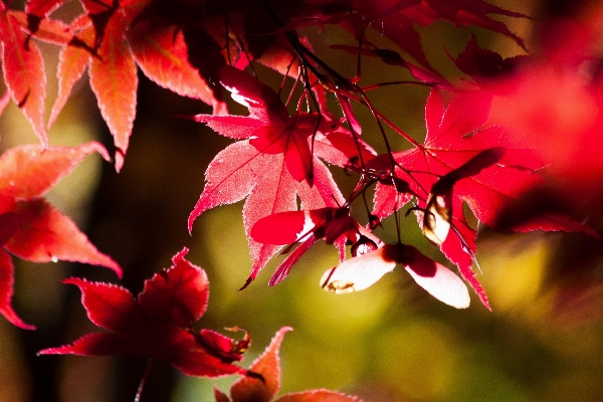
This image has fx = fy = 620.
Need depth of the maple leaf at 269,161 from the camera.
17.0 centimeters
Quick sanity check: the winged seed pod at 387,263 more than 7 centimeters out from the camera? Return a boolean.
true
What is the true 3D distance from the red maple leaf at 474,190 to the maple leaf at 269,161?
5.4 centimeters
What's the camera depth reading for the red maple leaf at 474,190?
15.6 centimeters
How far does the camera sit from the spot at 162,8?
17.0 centimeters
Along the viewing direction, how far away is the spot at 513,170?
15.0 centimeters
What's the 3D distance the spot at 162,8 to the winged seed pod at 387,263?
9.4 centimeters
